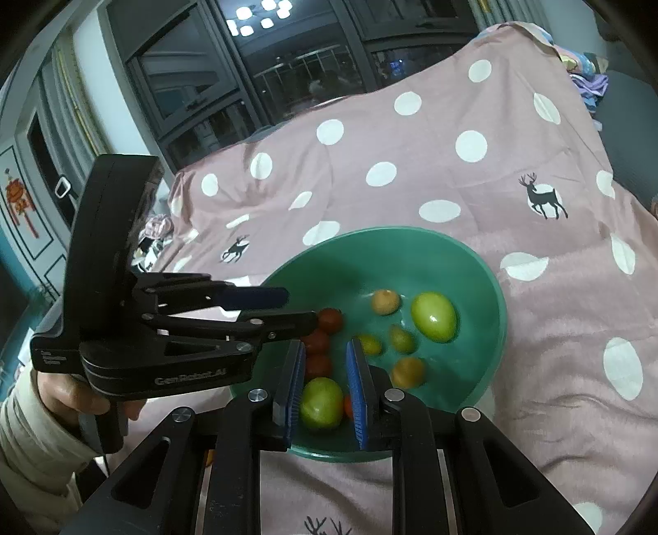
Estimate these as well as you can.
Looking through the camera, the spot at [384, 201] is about 17.1 inches away.
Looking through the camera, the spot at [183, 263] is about 22.6 inches away.
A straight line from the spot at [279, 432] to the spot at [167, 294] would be 5.1 inches long.
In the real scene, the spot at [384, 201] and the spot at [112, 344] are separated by 17.4 inches, point to point.
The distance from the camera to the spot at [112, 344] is 3.1 inches.
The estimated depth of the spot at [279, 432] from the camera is 2.6 inches.
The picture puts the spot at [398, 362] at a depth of 7.5 inches.
